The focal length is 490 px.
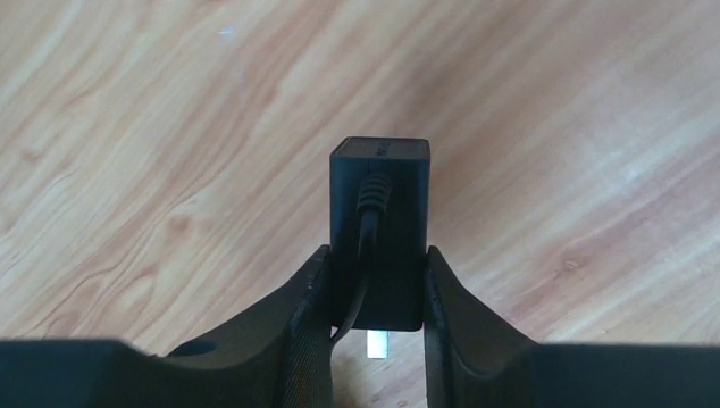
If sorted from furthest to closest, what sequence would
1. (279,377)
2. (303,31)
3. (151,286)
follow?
(151,286) → (303,31) → (279,377)

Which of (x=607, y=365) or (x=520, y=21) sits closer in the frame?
(x=607, y=365)

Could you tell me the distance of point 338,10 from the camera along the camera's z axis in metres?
0.175

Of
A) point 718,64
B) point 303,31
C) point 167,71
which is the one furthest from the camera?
point 167,71

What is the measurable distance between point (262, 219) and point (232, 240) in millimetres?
18

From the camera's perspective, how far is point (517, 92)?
0.528 feet

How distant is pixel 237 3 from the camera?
0.615ft

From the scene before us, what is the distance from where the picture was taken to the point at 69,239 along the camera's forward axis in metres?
0.240

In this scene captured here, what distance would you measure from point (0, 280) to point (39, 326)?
0.031 metres

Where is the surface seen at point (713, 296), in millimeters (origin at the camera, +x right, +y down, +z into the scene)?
(118, 31, 153)

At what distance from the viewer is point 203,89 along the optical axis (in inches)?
7.87

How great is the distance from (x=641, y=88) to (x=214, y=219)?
0.555 ft

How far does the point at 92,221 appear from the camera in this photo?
23.3 cm

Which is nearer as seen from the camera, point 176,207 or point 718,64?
point 718,64

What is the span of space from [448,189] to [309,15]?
0.081 meters

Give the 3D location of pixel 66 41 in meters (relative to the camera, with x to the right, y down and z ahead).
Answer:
(-0.125, -0.070, 0.217)

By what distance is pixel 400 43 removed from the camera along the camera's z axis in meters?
0.171

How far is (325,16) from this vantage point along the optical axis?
17.7 centimetres

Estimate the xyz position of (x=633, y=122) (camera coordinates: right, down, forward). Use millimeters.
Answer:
(89, -27, 151)

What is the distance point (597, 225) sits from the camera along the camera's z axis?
16.1 centimetres

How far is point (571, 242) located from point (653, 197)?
0.030 meters

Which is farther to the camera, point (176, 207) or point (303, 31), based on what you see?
point (176, 207)

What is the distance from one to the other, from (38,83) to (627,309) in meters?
0.260
